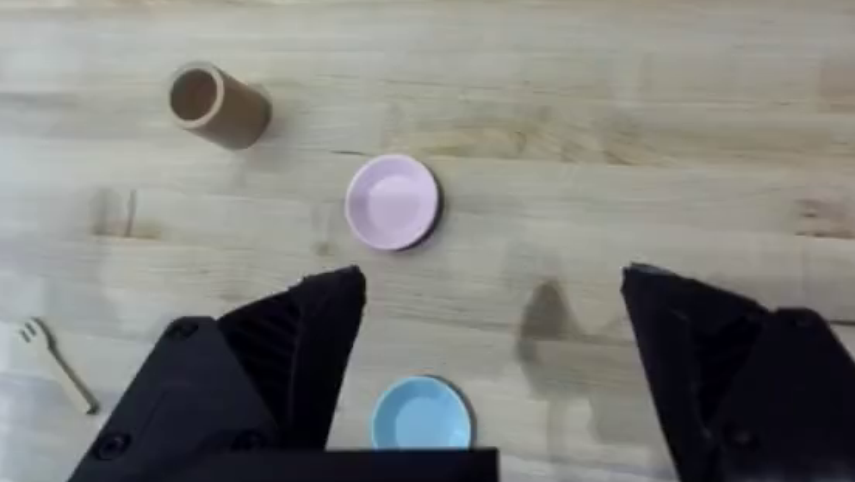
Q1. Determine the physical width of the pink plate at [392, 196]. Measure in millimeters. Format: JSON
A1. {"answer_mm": 80}

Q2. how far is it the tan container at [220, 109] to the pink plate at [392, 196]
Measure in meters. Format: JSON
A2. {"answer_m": 0.153}

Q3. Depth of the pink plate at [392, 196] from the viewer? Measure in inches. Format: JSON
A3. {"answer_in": 18.4}

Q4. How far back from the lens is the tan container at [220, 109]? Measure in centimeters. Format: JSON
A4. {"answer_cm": 45.6}

